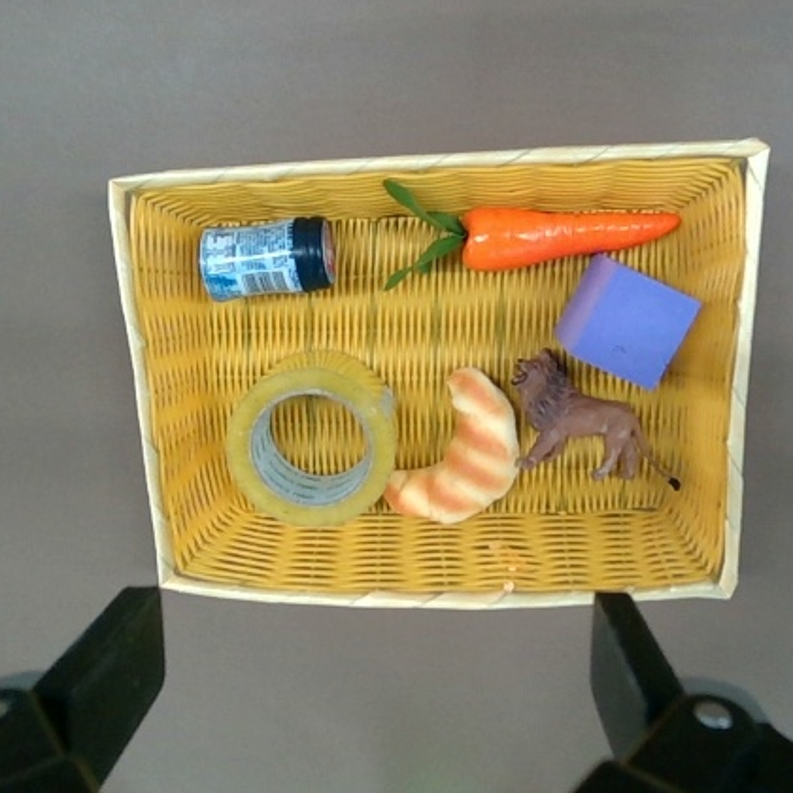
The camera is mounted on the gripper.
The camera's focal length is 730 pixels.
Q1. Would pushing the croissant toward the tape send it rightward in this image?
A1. no

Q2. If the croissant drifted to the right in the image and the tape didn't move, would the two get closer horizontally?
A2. no

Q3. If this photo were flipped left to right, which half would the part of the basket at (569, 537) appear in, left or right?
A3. left

